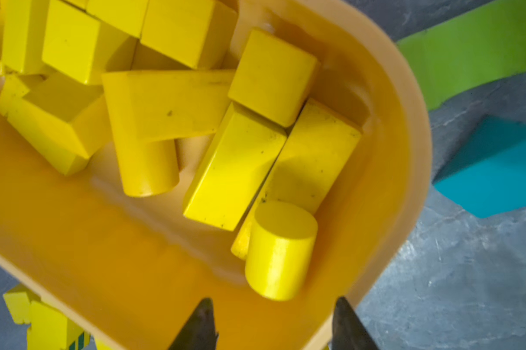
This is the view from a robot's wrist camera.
Operator: Looking down the gripper's axis, how far ahead of the tips is the short yellow cylinder at (x=280, y=249) (cm)? A rough figure will do.
Robot: The forward distance from the fingertips along the gripper's axis to the short yellow cylinder at (x=280, y=249) is 3 cm.
Operator: Looking down the gripper's axis, how far ahead of the tips is the teal wedge at (x=518, y=168) (cm)? A rough figure will do.
Robot: The forward distance from the fingertips along the gripper's axis to the teal wedge at (x=518, y=168) is 4 cm.
Operator: How much do the fingers need to go left or right to get in line with the teal wedge at (x=518, y=168) (cm)? A rough figure will do.
Robot: Lining my fingers up with the teal wedge at (x=518, y=168) takes a sideways move of 10 cm to the right.
Operator: wrist cam: the teal wedge at (x=518, y=168) above or below the jaws' center line, how far
In cm, please. A rough figure will do.
Robot: Seen from the wrist camera, the teal wedge at (x=518, y=168) sits off the gripper axis vertically, at 3 cm up.
